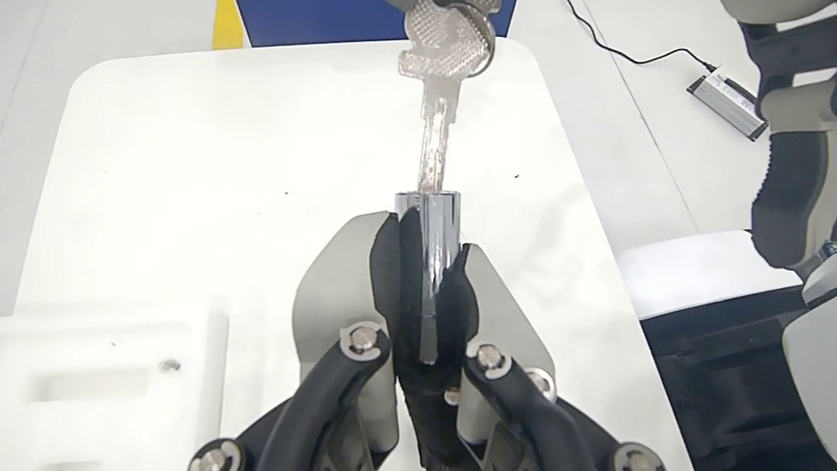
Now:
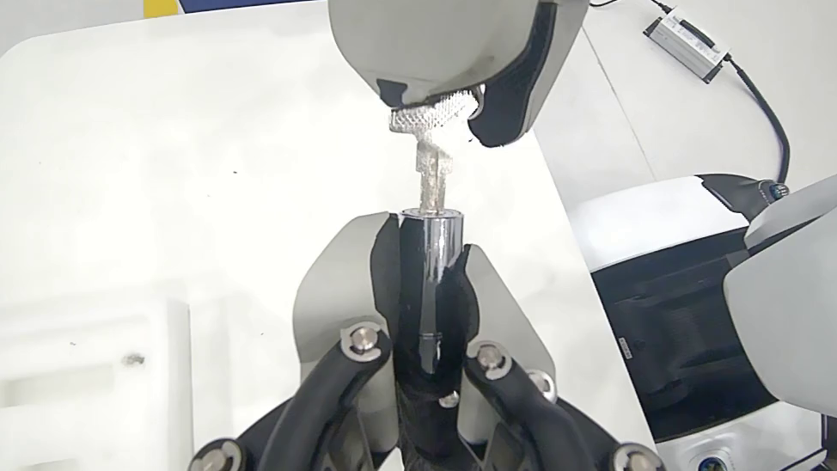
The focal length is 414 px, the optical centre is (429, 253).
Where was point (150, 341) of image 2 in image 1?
[188, 349]
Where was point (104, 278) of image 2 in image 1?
[151, 284]
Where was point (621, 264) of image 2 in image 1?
[668, 315]
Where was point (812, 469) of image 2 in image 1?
out of view
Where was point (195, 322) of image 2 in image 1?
[232, 335]
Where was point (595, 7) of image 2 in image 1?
[639, 64]
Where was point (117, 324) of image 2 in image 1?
[158, 329]
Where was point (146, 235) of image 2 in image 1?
[195, 247]
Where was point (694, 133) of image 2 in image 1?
[740, 189]
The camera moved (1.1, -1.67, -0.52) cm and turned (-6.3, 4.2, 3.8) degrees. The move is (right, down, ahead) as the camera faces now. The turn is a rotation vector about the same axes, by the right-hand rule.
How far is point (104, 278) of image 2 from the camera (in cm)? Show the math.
Match in image 1: (151, 284)
Lens distortion: too large to triangulate
Depth ≈ 37.6 cm
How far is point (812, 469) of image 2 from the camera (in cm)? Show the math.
Match in image 1: out of view, so can't triangulate
Depth ≈ 68.5 cm
